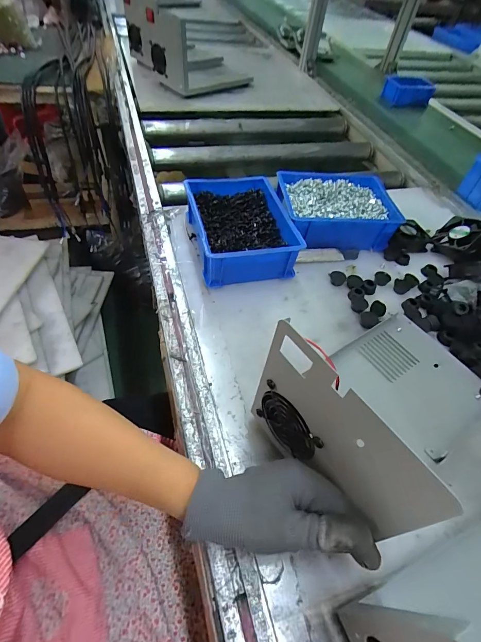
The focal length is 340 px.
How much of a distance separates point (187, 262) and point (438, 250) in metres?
0.44

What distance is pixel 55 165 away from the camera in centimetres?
109.7

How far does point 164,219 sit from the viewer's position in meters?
0.58

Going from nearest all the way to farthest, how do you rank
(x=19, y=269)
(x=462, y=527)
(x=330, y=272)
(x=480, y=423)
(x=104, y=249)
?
(x=462, y=527) < (x=480, y=423) < (x=330, y=272) < (x=19, y=269) < (x=104, y=249)

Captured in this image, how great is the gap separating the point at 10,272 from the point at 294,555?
44.31 inches

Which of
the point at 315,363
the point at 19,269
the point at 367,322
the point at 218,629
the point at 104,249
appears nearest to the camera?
the point at 315,363

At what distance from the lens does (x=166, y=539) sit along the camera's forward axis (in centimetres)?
44.8

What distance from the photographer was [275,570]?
292 mm

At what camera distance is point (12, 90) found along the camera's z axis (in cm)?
81.1

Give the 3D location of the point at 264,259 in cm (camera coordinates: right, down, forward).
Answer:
(3.4, -8.7, 47.9)

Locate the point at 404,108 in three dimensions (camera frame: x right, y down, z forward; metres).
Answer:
(0.529, -0.683, 1.089)

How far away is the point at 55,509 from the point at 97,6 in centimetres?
146.6

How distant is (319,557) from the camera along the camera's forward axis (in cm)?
30.3

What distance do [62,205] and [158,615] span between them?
1174 millimetres

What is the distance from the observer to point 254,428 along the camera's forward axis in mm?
372

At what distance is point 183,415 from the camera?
0.37 meters

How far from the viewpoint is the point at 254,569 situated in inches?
11.44

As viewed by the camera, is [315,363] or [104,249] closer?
[315,363]

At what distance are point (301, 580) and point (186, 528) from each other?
0.397ft

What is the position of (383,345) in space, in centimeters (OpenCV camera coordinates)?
(18.7, 3.2, 44.1)

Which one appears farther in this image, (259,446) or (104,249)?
(104,249)

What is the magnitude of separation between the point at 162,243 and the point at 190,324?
0.17 m

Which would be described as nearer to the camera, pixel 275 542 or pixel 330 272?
pixel 275 542
